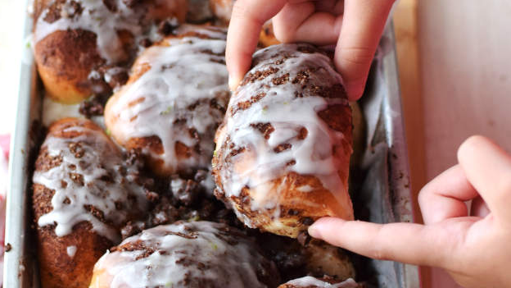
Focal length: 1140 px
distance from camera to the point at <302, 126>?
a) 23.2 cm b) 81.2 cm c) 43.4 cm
c) 43.4 cm
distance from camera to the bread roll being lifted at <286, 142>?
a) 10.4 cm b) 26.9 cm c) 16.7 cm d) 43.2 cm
d) 43.2 cm
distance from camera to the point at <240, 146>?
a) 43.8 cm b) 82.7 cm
a) 43.8 cm
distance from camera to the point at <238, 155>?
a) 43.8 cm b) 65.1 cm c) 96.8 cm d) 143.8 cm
a) 43.8 cm
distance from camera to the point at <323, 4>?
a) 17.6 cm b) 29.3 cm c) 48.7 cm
c) 48.7 cm
